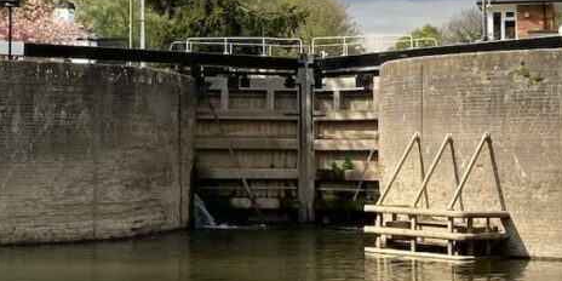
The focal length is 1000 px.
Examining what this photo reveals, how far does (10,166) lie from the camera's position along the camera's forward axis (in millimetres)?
20297

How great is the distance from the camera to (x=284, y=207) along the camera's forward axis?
25.7m

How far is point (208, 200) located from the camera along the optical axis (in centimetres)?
2549

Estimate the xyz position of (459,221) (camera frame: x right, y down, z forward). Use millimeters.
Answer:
(3311, 1501, 18793)

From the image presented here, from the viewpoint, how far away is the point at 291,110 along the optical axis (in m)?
26.0

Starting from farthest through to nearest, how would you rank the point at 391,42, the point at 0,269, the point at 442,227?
1. the point at 391,42
2. the point at 442,227
3. the point at 0,269

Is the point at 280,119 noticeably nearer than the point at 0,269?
No

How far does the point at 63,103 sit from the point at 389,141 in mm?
6857

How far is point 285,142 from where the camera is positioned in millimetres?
25528

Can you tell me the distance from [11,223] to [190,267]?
17.1 feet

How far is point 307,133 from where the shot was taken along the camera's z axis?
25.7 meters

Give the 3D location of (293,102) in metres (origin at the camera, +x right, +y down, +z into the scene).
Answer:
(0.32, -0.99, 26.21)

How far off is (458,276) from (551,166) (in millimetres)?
3610

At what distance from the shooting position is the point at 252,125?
25.9m

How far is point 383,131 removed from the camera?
21.3 meters

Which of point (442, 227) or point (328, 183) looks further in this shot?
point (328, 183)

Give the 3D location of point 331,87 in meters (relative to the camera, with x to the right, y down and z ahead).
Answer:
(1.34, -1.41, 27.12)

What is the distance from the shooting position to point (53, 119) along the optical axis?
20755 millimetres

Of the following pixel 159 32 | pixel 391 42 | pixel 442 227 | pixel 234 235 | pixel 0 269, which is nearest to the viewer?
pixel 0 269

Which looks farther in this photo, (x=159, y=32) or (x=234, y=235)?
(x=159, y=32)

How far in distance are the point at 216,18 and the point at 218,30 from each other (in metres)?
0.57

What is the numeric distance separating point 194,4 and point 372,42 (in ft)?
62.2

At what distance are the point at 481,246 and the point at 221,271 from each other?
213 inches
